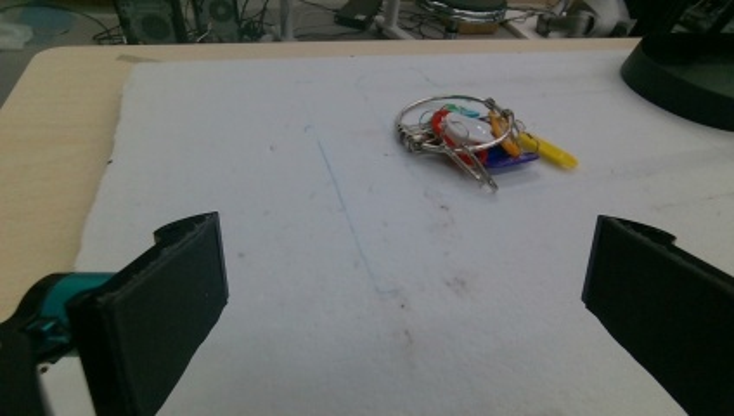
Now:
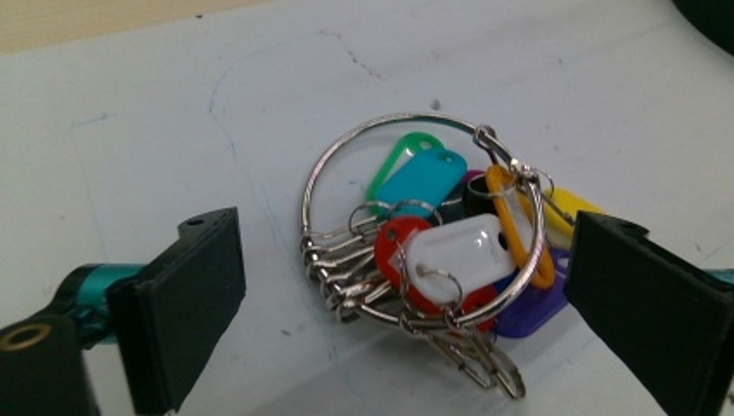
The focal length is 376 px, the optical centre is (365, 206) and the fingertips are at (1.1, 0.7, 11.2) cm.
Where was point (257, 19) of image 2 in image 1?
[379, 60]
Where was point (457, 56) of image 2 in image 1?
[483, 84]
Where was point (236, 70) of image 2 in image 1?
[368, 74]
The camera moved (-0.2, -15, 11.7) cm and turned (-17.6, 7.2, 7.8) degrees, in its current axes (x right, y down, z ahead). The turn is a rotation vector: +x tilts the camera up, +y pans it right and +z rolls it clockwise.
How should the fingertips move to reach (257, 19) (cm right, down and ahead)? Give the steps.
Match in image 1: (379, 60)
Lens distortion: small
With the camera's turn undone = (379, 60) rotated by (17.6, -7.2, -7.8) degrees = (296, -95)
Parallax in y = -95 - 19 = -114 px
Pixels from centre = -95 - 206 = -301 px
Depth = (focal length × move down - pixels from centre × move ahead) / parallax = (376 × (-15) - (-301) × 11.7) / (-114) = (-5640 - (-3521.7)) / (-114) = -2118.3 / (-114) = 18.6 cm
Right of the camera = (x - centre x) × depth / focal length = (257 - 365) × 18.6 / 376 = -5.3 cm
Down from the camera = (y - centre y) × depth / focal length = (19 - 206) × 18.6 / 376 = -9.3 cm
From the fingertips = (right, down, depth) - fingertips = (-5.3, -9.3, 18.6) - (1.1, 0.7, 11.2) = (-6.4, -10.0, 7.4) cm
Would closing now pinch that exact spot? no
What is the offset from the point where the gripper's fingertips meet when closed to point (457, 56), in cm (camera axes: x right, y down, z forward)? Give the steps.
Match in image 1: (483, 84)
Lens distortion: small
With the camera's turn undone = (483, 84) rotated by (17.6, -7.2, -7.8) degrees = (420, -71)
Parallax in y = -71 - 56 = -127 px
Pixels from centre = -71 - 206 = -277 px
Depth = (focal length × move down - pixels from centre × move ahead) / parallax = (376 × (-15) - (-277) × 11.7) / (-127) = (-5640 - (-3240.9)) / (-127) = -2399.1 / (-127) = 18.9 cm
Right of the camera = (x - centre x) × depth / focal length = (457 - 365) × 18.9 / 376 = 4.6 cm
Down from the camera = (y - centre y) × depth / focal length = (56 - 206) × 18.9 / 376 = -7.5 cm
From the fingertips = (right, down, depth) - fingertips = (4.6, -7.5, 18.9) - (1.1, 0.7, 11.2) = (3.5, -8.2, 7.7) cm
Would closing now pinch that exact spot? no
